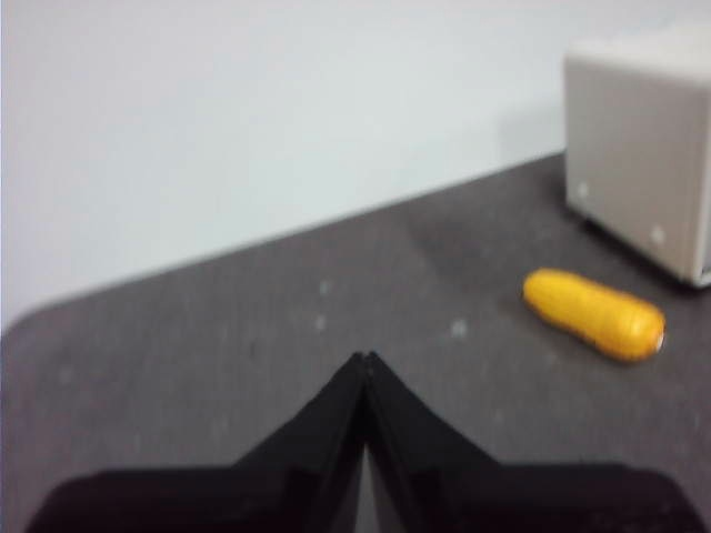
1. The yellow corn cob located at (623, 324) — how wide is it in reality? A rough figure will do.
I'd put it at 5cm.
